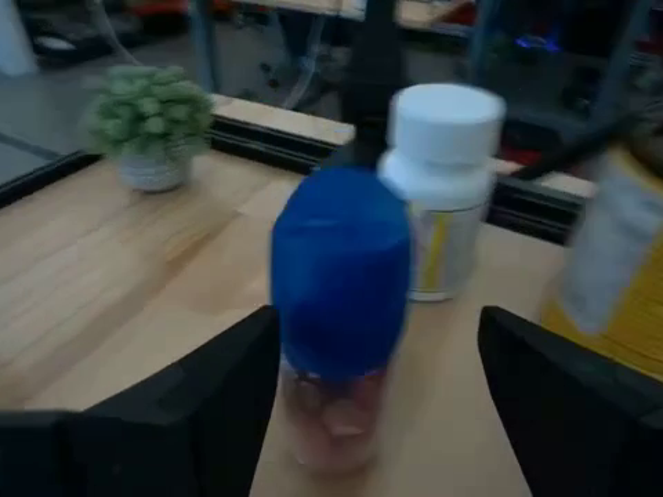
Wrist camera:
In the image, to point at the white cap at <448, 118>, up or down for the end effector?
up

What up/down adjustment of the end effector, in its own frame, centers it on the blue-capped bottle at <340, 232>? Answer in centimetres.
up by 2.1 cm

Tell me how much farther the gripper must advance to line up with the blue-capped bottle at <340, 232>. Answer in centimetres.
1.2 cm

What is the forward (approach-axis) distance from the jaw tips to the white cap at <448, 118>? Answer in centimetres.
8.6 cm

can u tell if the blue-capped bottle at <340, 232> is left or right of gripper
left

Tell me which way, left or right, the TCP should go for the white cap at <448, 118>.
right

